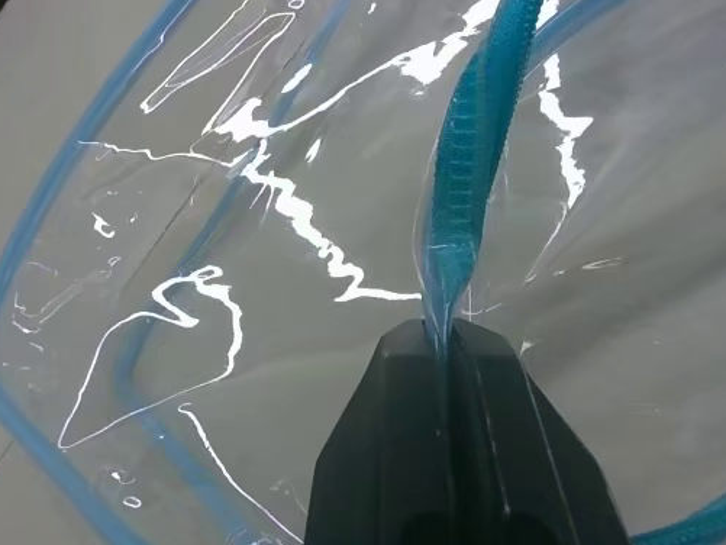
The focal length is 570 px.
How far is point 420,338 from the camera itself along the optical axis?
0.082 metres

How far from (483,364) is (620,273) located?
0.072m

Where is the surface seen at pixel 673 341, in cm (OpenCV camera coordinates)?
(6.7, 1.5, 11.9)

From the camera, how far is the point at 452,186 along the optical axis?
0.092 m

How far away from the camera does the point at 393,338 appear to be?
0.272ft

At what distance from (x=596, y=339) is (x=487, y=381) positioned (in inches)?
2.63

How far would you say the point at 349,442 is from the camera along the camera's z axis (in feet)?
0.220

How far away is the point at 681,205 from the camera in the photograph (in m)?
0.131

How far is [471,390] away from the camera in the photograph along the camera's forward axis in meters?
0.070

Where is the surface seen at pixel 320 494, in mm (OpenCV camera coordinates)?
(-5, 25, 64)

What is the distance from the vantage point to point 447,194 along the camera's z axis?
0.303 ft

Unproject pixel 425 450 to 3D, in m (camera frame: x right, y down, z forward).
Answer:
(0.007, 0.020, 0.063)

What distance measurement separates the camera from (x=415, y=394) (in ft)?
0.229

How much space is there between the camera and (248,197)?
0.657 feet
